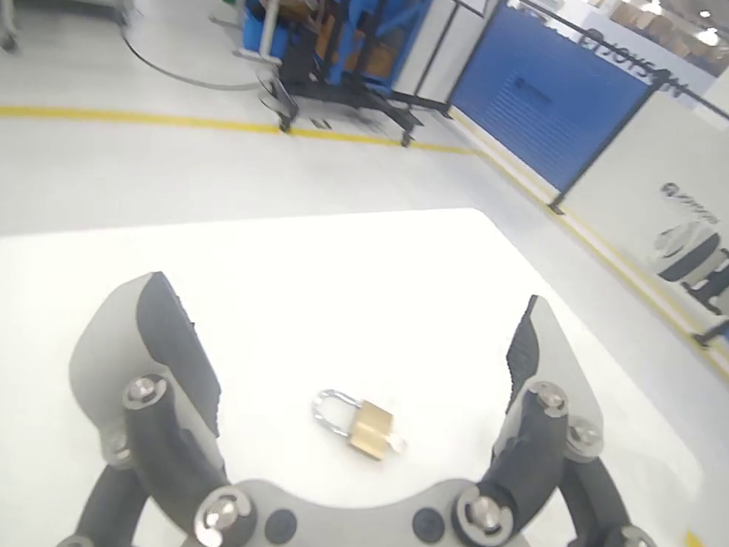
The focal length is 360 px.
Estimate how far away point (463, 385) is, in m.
0.415
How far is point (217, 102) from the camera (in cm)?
207.7
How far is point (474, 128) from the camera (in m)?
3.311
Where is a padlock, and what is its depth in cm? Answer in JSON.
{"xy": [370, 434], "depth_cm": 32.0}
